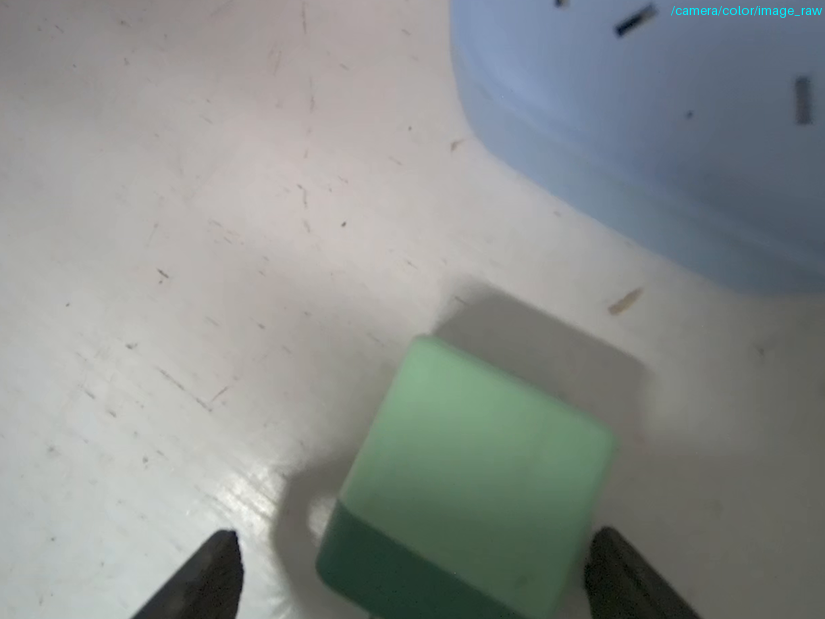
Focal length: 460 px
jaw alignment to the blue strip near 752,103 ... 0.055 m right / 0.080 m up
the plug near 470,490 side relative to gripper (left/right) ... right
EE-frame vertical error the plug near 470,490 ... 0.021 m up
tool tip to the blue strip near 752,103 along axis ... 0.016 m
